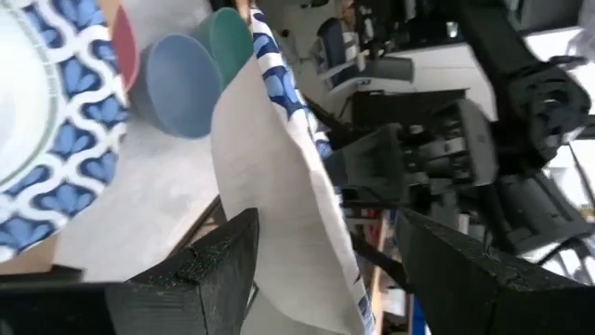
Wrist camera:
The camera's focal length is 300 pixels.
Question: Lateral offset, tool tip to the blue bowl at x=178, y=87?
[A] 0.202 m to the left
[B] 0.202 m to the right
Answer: A

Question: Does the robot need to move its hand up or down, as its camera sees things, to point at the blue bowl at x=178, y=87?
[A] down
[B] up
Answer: B

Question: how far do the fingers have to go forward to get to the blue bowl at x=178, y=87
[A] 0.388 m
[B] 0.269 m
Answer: A

